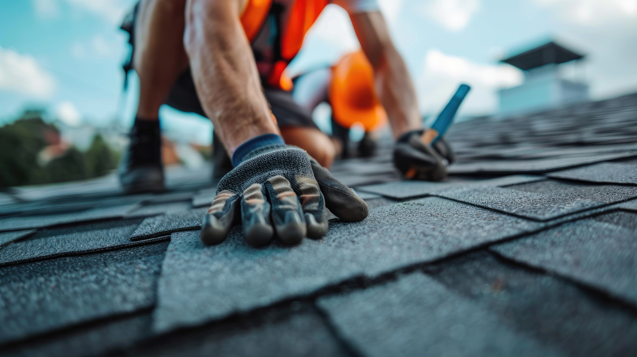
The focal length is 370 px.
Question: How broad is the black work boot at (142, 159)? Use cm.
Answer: 8.9 centimetres.

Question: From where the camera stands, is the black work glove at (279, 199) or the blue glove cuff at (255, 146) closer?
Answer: The black work glove.

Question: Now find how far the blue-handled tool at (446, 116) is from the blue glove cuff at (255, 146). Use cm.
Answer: 32.0 centimetres.

